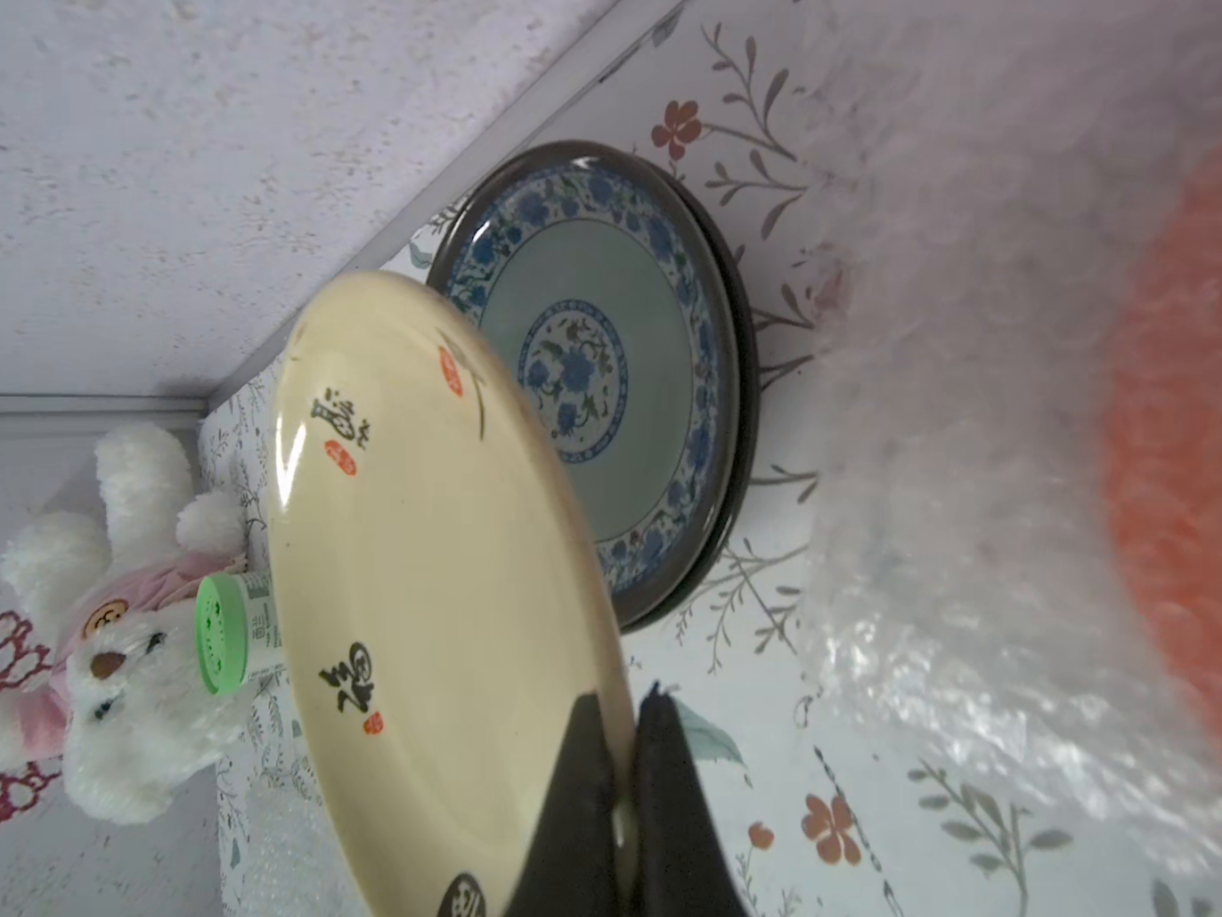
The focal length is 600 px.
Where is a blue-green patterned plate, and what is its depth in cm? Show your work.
Location: (600, 360)
Endpoints: (514, 159), (723, 527)
Apparent span = sqrt((723 - 514)^2 + (527 - 159)^2) = 423 px
Physical span ≈ 13.4 cm
Depth = focal length * physical span / apparent span = 600 * 13.4 / 423 = 19.0 cm
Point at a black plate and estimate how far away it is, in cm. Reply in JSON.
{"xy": [739, 386], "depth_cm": 15.6}
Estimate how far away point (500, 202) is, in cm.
21.6
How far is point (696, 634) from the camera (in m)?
0.188
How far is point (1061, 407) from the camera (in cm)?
12.1
